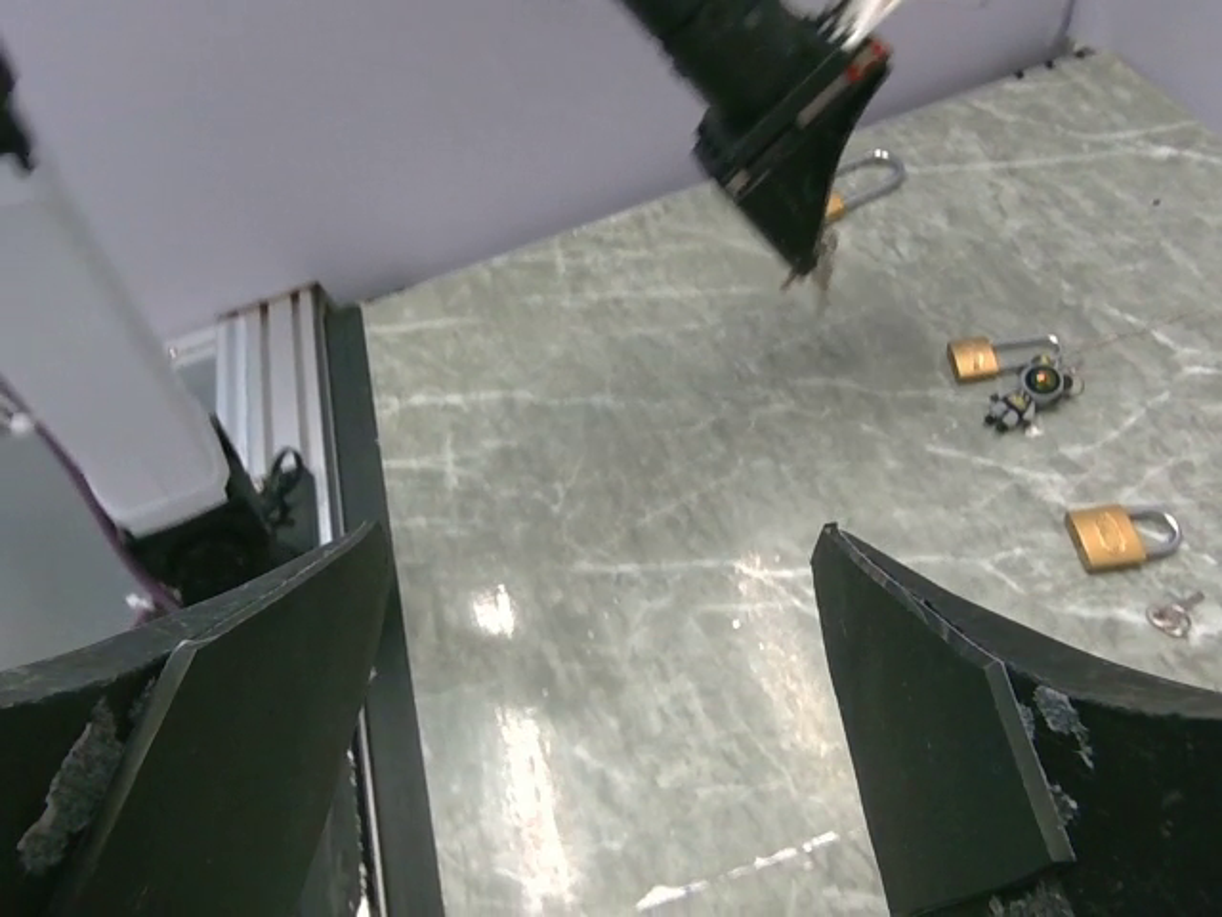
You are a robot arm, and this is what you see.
Is the width of the padlock at pixel (1110,543) above 20 mm? True or false?
=> true
Could you estimate how far the padlock at pixel (1110,543) is from the camera? Roughly is fine.
=> Around 428 mm.
The padlock at pixel (1110,543), length end to end? Roughly is fine.
=> Probably 65 mm.
